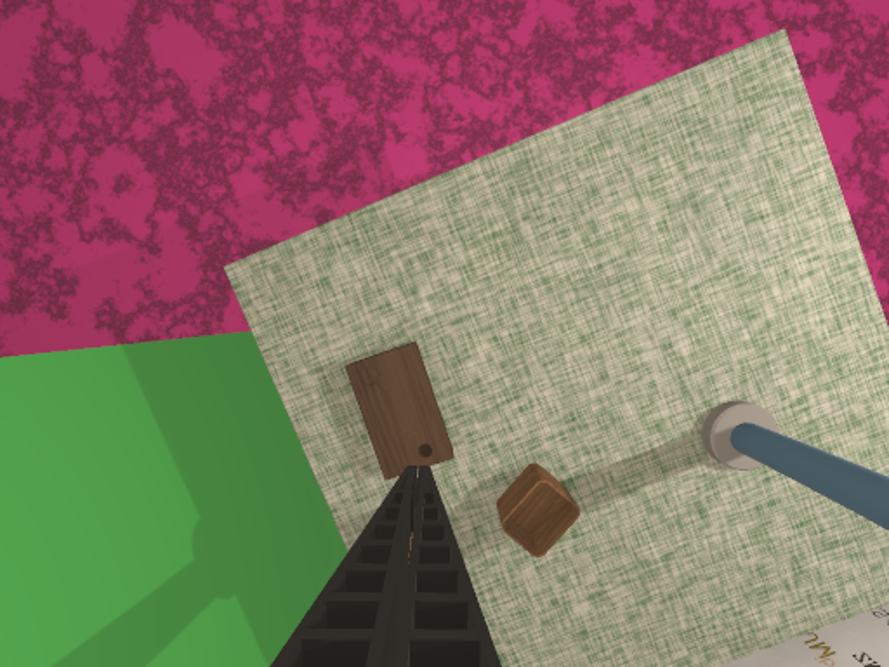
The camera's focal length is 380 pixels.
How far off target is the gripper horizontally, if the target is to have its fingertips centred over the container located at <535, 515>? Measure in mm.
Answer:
226
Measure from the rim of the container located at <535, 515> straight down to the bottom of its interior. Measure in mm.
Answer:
51
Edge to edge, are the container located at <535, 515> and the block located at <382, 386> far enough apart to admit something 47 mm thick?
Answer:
Yes.
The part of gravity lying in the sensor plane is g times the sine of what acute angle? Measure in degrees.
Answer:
4
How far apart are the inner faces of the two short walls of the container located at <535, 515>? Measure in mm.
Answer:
80
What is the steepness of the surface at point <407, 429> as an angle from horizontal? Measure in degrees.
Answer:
0
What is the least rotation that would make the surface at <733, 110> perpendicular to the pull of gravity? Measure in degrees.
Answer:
0
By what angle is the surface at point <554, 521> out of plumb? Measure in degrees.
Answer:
2
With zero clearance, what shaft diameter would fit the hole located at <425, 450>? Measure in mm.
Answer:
18
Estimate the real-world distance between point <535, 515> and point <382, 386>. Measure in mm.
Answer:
277
